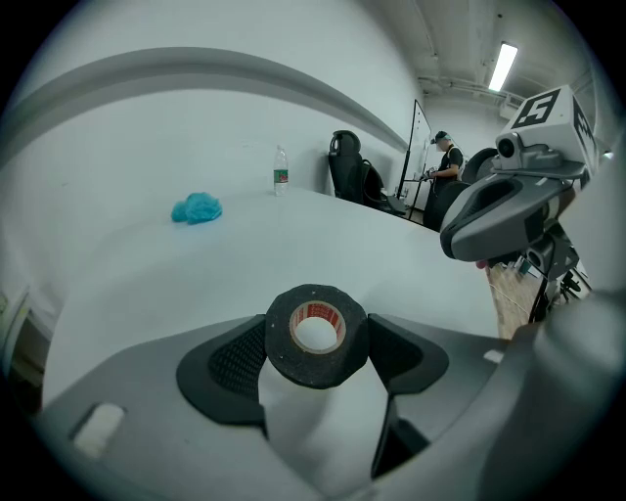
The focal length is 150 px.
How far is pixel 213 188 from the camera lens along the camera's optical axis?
2.174 ft

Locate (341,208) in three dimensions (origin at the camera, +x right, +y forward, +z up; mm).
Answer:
(99, 538, 147)

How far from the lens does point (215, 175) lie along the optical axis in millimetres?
644

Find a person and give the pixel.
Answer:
(445, 161)

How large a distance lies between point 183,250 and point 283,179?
483 mm

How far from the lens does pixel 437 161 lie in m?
1.78

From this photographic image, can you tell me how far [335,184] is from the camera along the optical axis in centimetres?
121.3

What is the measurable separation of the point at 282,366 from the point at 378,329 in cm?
6.4

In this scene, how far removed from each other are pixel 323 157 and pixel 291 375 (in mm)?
1366

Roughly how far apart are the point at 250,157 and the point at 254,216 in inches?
22.32

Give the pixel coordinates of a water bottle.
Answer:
[281,171]

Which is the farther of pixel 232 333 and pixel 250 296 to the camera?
pixel 250 296

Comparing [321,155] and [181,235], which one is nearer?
[181,235]

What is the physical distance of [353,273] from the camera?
0.807ft

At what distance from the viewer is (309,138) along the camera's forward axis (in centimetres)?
96.5

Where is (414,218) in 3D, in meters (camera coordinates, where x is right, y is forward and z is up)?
(2.043, 2.697, 0.607)

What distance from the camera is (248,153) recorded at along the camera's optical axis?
2.372 feet

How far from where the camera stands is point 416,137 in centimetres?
120.1
